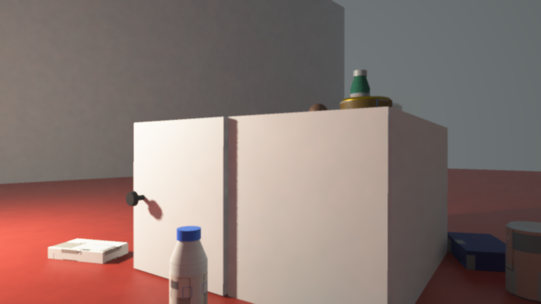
foreground pick, the point at (420, 230) vs the bottle seen at (188, 268): The bottle seen at (188, 268)
the box seen at (477, 251) z distance from camera: 68.8 cm
the point at (468, 251) or the point at (388, 182) in front: The point at (388, 182)
Euclidean the bottle seen at (188, 268)–the box seen at (477, 251): 55.5 cm
the point at (324, 231) depth from viewpoint: 47.4 cm
the point at (422, 281) camera range: 58.7 cm
range the point at (324, 231) to the point at (422, 281): 23.5 cm
spatial distance the point at (279, 205) to the point at (388, 182): 15.6 cm
